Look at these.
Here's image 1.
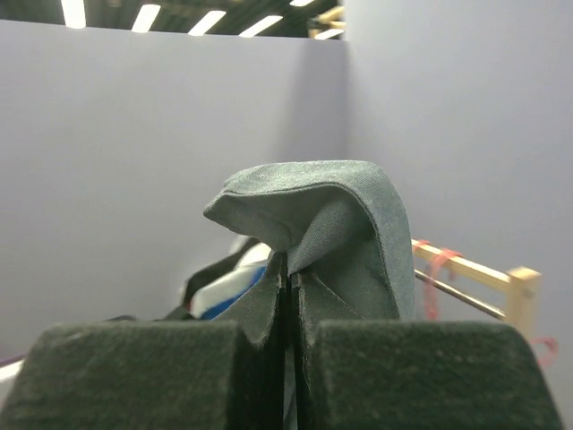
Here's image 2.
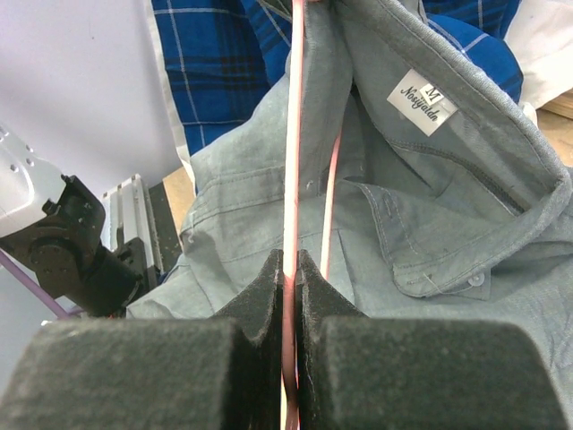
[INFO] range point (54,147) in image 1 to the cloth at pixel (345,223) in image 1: 74.8 centimetres
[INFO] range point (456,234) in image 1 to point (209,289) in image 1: 48.3 centimetres
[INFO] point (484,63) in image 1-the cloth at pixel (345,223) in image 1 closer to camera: The cloth at pixel (345,223) in image 1
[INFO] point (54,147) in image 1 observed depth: 67.1 centimetres
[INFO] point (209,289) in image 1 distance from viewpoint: 65.5 centimetres
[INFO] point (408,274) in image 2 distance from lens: 24.8 centimetres
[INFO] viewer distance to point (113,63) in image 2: 53.2 centimetres
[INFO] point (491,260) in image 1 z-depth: 61.6 centimetres
